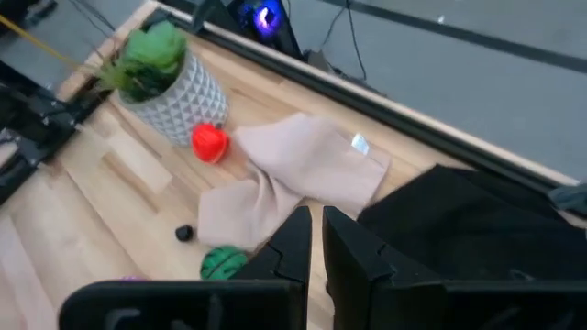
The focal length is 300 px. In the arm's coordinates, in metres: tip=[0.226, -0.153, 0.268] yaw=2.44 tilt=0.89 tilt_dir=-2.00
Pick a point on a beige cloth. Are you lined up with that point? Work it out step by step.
Beige cloth: pixel (293, 174)
Going straight down, the gripper lands at: (376, 291)
Gap right in the image ≈ -0.085 m
Gap up in the image ≈ 0.141 m
Image right, in the arm's axes = (cos(yaw), sin(yaw)) = (cos(2.44), sin(2.44)) = (-0.764, 0.645)
Image up, in the arm's axes = (-sin(yaw), cos(yaw)) = (-0.645, -0.764)
Move = gap right * image right + gap up * image up = -0.085 * (-0.764, 0.645) + 0.141 * (-0.645, -0.764) = (-0.026, -0.163) m
New position = tip + move = (0.226, -0.153) + (-0.026, -0.163) = (0.200, -0.316) m
Length of the move = sqrt((-0.026)^2 + (-0.163)^2) = 0.165 m
Lined up (within 0.02 m)? 0.165 >= 0.02, so no
